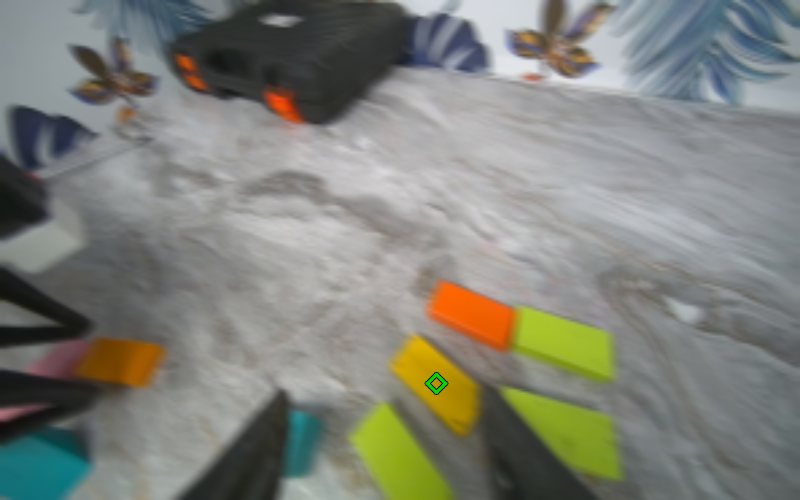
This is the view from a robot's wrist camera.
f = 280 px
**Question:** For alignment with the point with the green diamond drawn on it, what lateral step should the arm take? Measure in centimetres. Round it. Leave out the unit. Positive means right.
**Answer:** 3

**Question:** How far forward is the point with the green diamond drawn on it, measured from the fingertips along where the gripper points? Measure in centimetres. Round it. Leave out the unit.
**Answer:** 7

